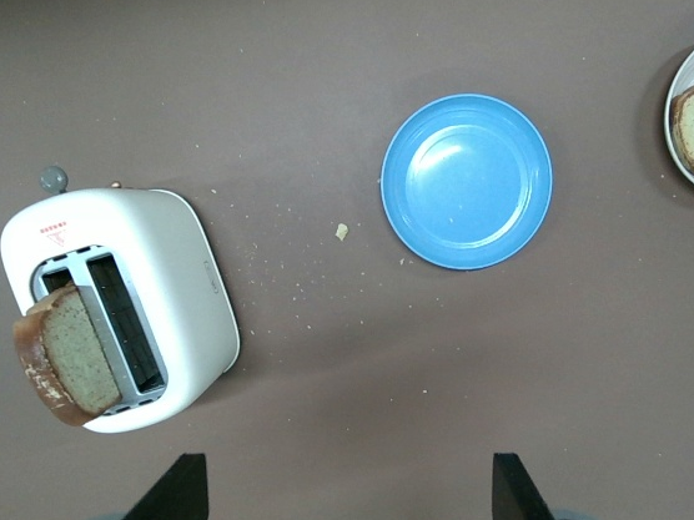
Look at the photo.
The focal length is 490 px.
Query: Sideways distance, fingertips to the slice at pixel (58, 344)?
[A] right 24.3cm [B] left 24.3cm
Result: B
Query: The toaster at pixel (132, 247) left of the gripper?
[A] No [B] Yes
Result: B
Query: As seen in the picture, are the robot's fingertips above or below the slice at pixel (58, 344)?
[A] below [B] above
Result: A
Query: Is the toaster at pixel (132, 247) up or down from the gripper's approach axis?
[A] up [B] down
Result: A
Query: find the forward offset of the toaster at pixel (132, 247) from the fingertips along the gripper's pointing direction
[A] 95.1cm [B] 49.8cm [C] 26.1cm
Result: C
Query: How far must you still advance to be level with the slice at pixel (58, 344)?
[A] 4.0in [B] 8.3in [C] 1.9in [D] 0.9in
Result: B
